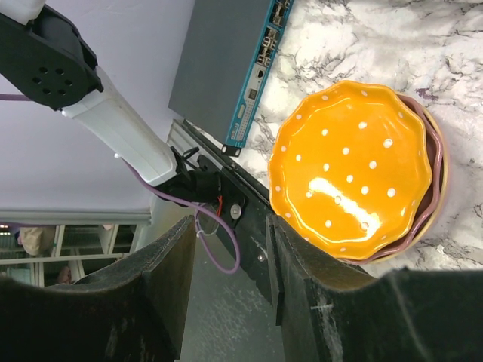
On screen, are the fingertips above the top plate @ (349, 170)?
No.
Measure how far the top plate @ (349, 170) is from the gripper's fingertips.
~0.219 metres.
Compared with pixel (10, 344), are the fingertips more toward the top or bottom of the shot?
Top.
